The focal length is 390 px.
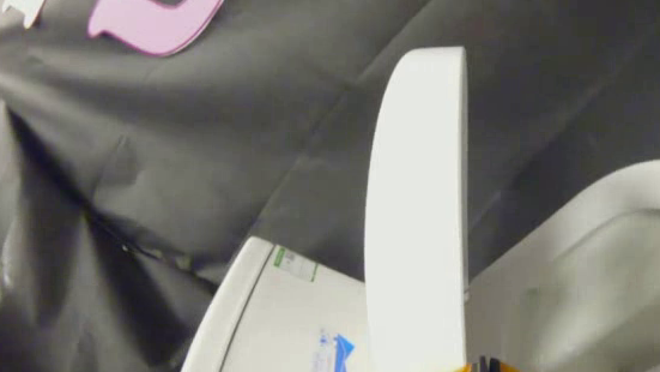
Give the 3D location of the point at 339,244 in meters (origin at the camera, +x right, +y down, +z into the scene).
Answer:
(0.016, 0.127, 0.760)

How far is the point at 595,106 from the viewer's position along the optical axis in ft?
1.901

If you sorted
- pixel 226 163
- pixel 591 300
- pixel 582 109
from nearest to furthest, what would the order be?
pixel 591 300 → pixel 582 109 → pixel 226 163

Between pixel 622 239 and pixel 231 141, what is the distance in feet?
2.104

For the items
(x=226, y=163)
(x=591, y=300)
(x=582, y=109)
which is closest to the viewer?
(x=591, y=300)

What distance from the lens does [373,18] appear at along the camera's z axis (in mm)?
594

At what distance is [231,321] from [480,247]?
1.695ft

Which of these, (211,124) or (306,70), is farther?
(211,124)

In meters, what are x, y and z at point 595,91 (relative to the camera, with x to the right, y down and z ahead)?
(0.457, -0.211, 0.570)

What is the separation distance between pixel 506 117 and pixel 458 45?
0.550 feet

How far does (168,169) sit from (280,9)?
0.393 m

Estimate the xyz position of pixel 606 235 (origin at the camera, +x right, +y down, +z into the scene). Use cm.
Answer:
(27.9, 5.8, 32.5)

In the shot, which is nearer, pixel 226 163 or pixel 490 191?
pixel 490 191

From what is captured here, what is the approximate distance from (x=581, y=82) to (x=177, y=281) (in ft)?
2.831

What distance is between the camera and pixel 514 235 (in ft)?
2.307

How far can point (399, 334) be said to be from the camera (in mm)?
127

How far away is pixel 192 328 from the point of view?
64.1cm

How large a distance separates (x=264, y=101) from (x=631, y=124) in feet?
2.258

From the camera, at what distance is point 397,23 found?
0.590 metres

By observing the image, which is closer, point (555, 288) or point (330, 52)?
point (555, 288)

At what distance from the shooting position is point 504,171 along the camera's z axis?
656 millimetres

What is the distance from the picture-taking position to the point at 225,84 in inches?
26.49

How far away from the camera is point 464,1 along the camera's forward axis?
1.824 ft
